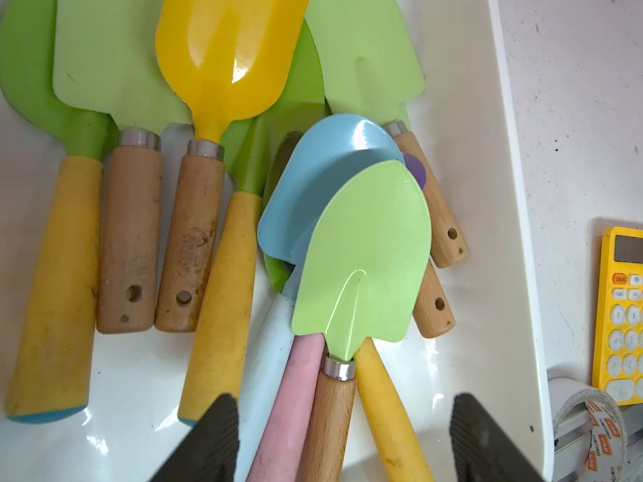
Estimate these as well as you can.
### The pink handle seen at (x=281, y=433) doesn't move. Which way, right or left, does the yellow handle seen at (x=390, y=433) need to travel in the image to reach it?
Left.

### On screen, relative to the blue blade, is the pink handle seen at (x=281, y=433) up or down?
Down.

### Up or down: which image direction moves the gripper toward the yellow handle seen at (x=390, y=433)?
Down.

